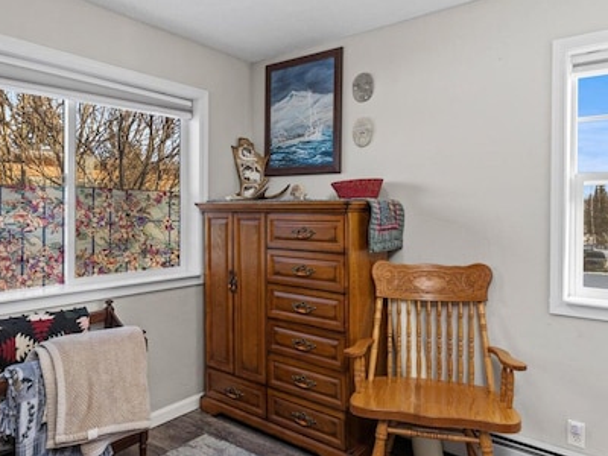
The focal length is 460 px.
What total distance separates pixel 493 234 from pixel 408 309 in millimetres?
598

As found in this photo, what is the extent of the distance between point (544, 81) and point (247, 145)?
1850 millimetres

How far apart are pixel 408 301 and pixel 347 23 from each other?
1676mm

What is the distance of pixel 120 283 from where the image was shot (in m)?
2.73

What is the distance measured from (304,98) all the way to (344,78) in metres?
0.33

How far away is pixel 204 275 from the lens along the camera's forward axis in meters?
3.11

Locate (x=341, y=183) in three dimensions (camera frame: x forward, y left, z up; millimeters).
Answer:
(2667, -220, 265)

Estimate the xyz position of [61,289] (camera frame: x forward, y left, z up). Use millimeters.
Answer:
(2515, 1314, -333)

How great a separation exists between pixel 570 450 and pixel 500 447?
0.32 metres

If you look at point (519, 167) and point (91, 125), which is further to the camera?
point (91, 125)

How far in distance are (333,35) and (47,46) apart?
1624mm

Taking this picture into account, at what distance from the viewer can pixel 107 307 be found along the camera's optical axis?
2.52 metres

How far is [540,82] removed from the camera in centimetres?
220

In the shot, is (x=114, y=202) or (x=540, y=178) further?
(x=114, y=202)

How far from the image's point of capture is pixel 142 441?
2.40 metres

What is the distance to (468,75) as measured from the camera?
2421mm

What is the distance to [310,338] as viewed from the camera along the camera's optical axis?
251cm

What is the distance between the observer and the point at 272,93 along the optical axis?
3325mm

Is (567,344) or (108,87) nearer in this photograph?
(567,344)

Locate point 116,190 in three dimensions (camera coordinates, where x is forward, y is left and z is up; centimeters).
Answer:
(280, 114, 23)

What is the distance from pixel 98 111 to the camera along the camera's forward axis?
2708mm
